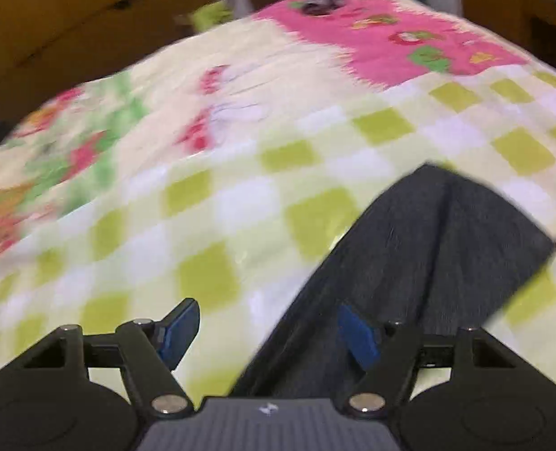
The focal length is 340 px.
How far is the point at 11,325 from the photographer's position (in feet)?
0.975

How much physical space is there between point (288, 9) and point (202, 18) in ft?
3.364

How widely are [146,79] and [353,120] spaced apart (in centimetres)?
52.8

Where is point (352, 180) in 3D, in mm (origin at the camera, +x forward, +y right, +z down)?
(289, 65, -40)

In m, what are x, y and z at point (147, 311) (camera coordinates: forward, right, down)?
(0.266, -0.112, 0.074)

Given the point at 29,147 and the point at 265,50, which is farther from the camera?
the point at 29,147

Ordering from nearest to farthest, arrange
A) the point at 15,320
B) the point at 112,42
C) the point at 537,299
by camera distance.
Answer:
the point at 537,299 → the point at 15,320 → the point at 112,42

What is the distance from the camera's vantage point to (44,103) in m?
1.664

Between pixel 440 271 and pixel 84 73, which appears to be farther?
pixel 84 73

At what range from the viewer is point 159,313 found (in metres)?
0.261

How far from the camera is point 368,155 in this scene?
31.3 centimetres

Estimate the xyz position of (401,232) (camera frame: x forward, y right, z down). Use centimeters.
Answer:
(21.9, 8.5, 0.4)

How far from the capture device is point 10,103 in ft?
5.122

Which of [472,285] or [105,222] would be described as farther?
[105,222]

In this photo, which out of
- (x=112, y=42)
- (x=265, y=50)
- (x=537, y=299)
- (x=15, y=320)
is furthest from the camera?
(x=112, y=42)

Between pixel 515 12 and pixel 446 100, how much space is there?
87.2 centimetres

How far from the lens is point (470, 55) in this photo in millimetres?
427

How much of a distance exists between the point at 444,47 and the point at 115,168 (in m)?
0.552

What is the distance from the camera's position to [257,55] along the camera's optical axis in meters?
0.544

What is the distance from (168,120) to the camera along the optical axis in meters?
0.464

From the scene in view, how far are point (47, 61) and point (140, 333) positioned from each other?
2.222m

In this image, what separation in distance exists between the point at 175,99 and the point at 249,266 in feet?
1.212

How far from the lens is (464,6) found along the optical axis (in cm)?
92.3
